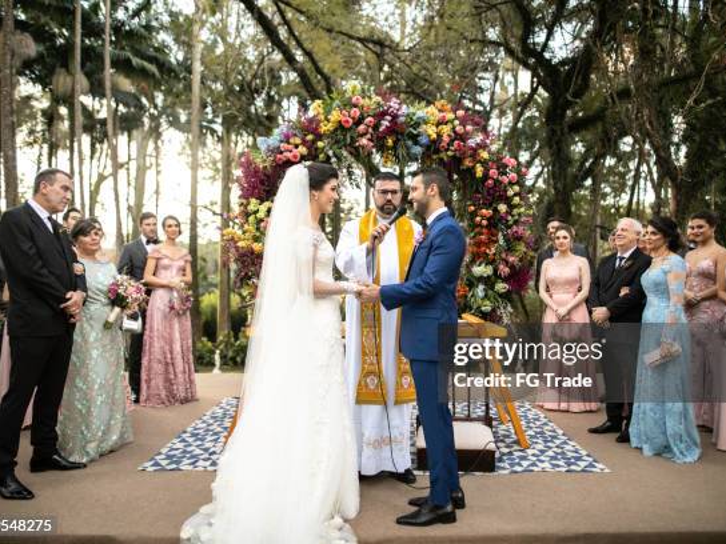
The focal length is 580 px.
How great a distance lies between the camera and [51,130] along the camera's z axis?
21.8 meters

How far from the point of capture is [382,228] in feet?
12.5

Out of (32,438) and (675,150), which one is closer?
(32,438)

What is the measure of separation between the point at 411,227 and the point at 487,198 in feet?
3.93

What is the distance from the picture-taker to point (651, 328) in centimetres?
509

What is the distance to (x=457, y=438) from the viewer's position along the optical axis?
4.73 meters

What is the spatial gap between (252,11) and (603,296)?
5.00 metres

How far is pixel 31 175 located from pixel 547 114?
24.5 m

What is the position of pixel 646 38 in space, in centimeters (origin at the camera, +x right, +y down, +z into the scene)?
(374, -309, 770)

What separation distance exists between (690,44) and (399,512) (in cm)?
756

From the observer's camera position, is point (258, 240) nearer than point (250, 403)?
No

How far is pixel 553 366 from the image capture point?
24.5ft

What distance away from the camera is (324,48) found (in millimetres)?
7708

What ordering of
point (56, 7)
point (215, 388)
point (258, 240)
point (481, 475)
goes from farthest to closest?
point (56, 7), point (215, 388), point (258, 240), point (481, 475)

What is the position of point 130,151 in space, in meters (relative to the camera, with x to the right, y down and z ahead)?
(-11.43, -5.93, 28.70)

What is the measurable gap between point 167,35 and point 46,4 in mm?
5675

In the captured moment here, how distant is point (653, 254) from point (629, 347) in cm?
126

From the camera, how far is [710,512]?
12.3 ft

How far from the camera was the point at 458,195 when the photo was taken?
5.88m

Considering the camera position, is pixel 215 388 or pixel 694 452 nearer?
pixel 694 452

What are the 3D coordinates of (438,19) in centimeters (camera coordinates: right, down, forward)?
(127, -425, 980)

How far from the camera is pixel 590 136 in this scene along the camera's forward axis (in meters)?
12.4

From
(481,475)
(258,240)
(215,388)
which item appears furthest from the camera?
(215,388)
